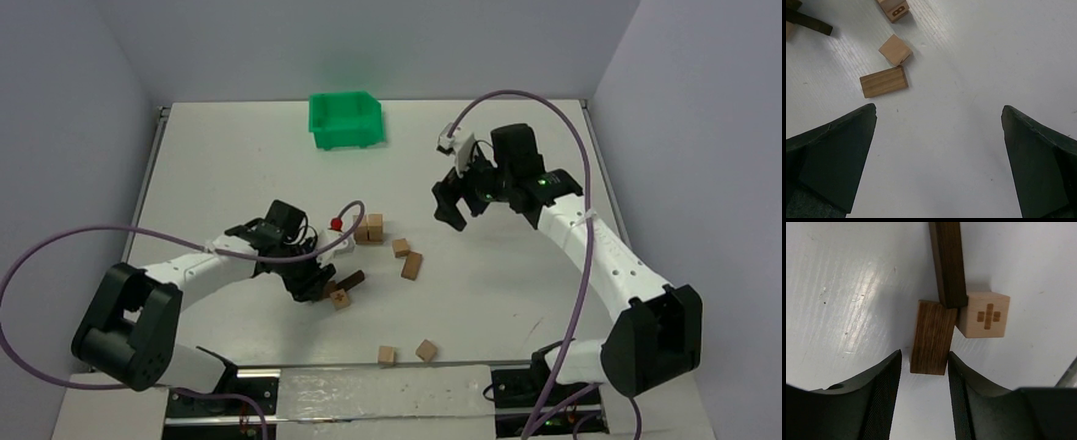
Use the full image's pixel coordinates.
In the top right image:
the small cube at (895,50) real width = 3 centimetres.
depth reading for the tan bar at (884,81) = 31 centimetres.
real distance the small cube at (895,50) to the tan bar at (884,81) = 5 centimetres.
